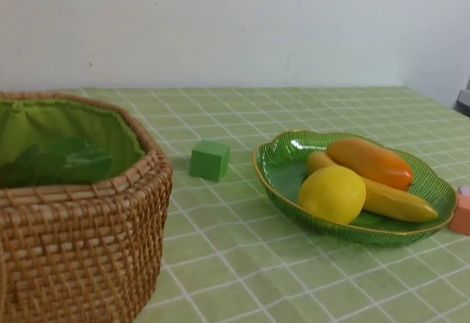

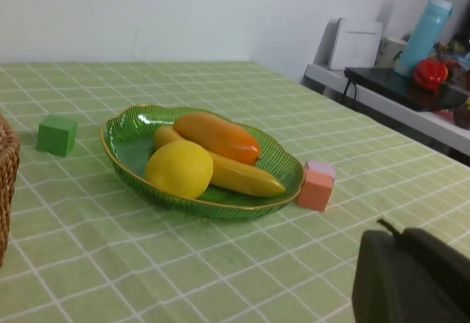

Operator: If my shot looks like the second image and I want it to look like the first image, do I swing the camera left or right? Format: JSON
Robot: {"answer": "left"}
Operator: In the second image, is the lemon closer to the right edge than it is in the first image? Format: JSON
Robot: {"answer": "no"}
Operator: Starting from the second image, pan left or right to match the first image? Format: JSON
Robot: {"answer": "left"}
